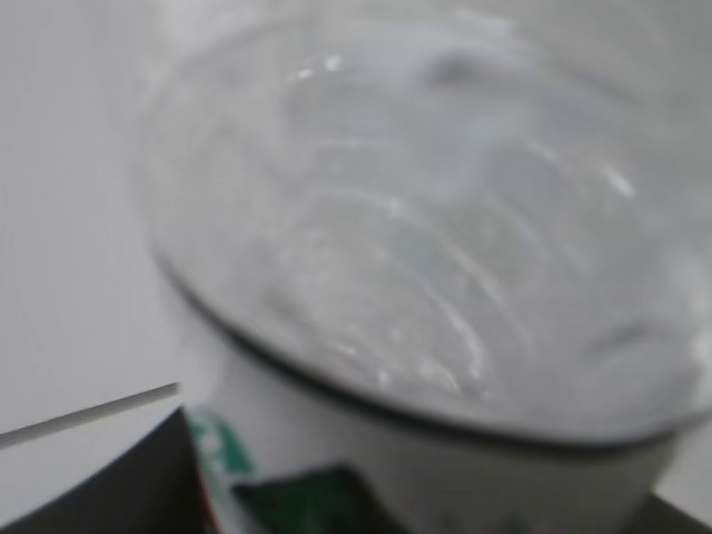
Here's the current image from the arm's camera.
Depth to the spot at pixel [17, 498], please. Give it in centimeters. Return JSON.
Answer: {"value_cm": 28.1}
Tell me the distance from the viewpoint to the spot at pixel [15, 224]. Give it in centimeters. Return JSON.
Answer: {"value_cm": 27.3}
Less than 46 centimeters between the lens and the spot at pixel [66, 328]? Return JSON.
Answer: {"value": true}
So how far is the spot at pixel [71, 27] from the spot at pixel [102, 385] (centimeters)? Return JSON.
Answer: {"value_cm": 19.0}
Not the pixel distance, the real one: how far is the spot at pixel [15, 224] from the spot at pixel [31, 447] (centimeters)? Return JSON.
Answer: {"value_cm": 11.5}
